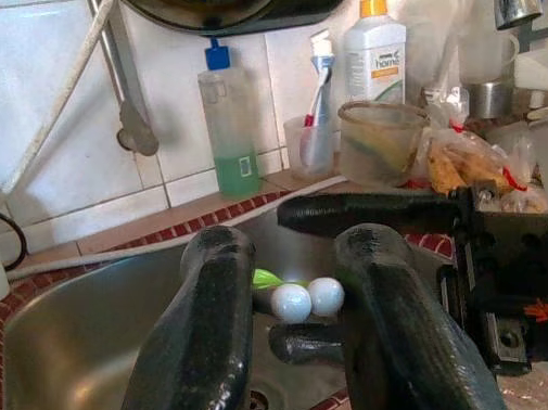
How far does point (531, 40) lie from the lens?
821 millimetres

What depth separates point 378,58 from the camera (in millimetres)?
644

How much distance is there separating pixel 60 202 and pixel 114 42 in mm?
206

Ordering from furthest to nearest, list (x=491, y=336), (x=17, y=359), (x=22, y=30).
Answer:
(x=22, y=30)
(x=17, y=359)
(x=491, y=336)

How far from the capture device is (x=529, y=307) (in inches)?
6.31

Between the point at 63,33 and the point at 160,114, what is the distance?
5.65 inches

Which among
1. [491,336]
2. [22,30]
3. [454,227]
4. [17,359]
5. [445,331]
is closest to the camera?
[445,331]

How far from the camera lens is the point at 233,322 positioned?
64 mm

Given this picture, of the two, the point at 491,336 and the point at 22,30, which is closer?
the point at 491,336

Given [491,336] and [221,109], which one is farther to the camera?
[221,109]

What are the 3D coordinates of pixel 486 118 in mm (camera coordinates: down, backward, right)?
(-157, -815, 389)

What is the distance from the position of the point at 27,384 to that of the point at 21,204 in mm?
221

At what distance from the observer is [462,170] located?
0.500 m

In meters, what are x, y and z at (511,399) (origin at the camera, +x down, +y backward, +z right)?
(0.114, -0.252, 0.138)

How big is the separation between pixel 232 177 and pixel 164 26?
0.207 meters

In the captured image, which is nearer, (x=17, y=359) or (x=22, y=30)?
(x=17, y=359)

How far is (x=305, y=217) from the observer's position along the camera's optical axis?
0.641 ft

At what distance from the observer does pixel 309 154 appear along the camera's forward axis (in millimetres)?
629

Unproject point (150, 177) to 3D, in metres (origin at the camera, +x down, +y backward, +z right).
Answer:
(-0.038, -0.594, -0.170)

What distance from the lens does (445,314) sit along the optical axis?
69mm

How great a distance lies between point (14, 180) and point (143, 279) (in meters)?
0.184

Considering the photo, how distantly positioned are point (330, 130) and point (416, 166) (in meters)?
0.130

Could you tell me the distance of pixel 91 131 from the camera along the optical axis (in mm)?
540
